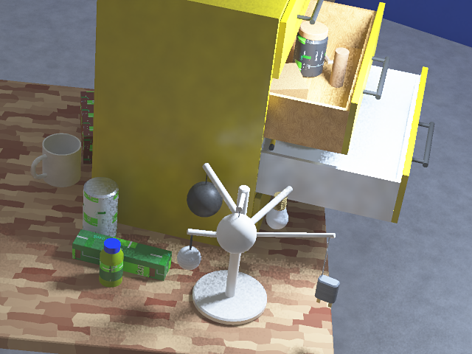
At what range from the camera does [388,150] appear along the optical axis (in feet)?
7.226

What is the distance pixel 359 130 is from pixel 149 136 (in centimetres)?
48.5

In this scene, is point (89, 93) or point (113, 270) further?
point (89, 93)

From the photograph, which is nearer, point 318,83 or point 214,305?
point 214,305

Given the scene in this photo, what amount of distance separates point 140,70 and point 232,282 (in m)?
0.418

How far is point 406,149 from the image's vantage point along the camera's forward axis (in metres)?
2.048

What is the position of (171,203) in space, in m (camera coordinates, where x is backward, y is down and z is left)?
(-2.088, 0.051, 0.125)

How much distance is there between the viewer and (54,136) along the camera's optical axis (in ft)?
7.322

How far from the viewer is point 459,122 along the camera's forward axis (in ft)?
14.294

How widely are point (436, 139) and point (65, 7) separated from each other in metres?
1.754

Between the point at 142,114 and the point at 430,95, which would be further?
the point at 430,95

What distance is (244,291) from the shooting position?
6.573ft

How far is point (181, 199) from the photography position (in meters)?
2.077

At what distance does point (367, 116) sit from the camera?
7.549 ft

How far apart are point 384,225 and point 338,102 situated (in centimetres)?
172.7

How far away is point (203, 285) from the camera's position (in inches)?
78.94

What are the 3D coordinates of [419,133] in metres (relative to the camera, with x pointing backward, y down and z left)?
(-4.256, -0.171, -0.724)
